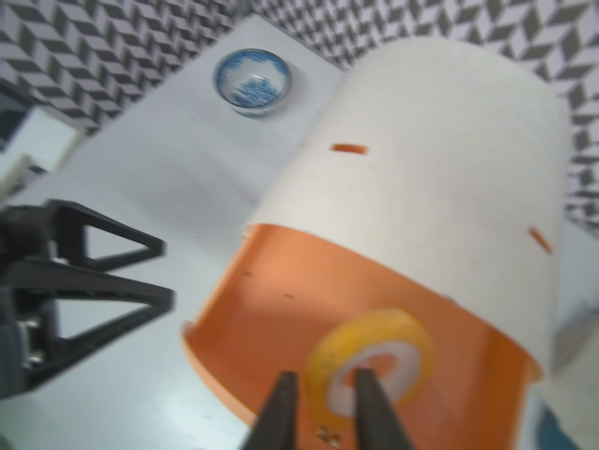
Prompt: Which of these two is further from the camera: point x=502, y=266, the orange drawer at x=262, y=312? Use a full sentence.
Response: Of point x=502, y=266 and the orange drawer at x=262, y=312, the one with the larger depth is the orange drawer at x=262, y=312.

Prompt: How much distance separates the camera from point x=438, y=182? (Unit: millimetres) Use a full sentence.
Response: The range from the camera to point x=438, y=182 is 138 mm.

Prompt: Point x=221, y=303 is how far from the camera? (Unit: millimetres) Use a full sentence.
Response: Point x=221, y=303 is at a depth of 164 mm.

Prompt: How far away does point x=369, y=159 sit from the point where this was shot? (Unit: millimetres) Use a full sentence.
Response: The camera sees point x=369, y=159 at a depth of 145 mm.

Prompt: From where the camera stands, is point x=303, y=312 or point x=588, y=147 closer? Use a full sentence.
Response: The nearer to the camera, of point x=303, y=312 and point x=588, y=147, is point x=303, y=312.

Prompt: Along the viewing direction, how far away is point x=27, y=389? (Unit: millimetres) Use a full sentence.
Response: The depth of point x=27, y=389 is 136 mm.

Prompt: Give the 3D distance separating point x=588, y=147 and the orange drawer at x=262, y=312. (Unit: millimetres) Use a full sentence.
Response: Measured in 3D, the distance from point x=588, y=147 to the orange drawer at x=262, y=312 is 481 mm.

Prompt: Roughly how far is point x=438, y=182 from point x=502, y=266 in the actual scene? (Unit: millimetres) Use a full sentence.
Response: Between point x=438, y=182 and point x=502, y=266, the distance is 50 mm.

